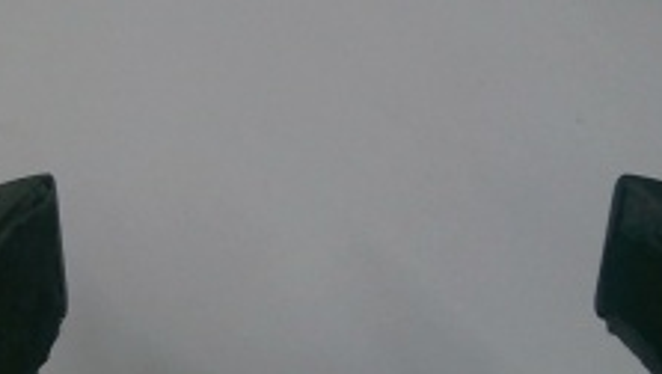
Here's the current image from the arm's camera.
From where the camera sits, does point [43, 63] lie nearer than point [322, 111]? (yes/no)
Yes
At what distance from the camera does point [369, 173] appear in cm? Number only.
19.7
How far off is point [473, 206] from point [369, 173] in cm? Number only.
3.4
